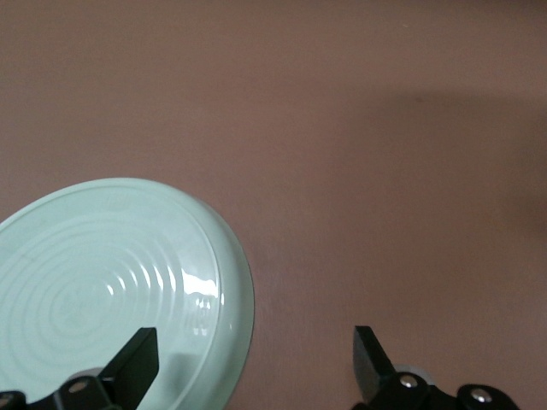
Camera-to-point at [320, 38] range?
30.9 cm

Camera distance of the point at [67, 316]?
17.5 cm

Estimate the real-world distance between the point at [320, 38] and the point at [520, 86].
17.2 cm

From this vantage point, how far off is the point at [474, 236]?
20.7 cm

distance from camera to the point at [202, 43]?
31.5 cm

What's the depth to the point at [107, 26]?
33.6 cm

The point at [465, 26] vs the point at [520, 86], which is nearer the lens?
the point at [520, 86]

